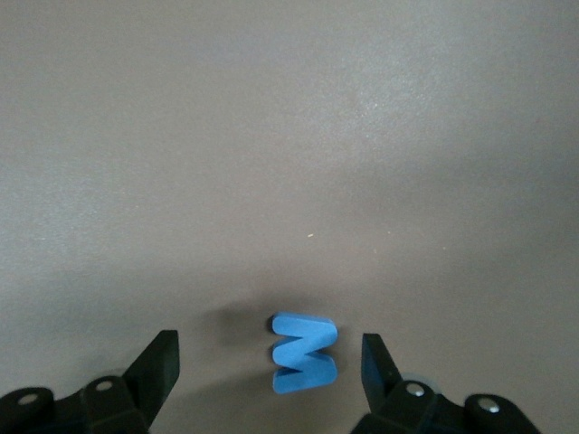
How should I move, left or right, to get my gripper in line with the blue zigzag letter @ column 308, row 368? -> right
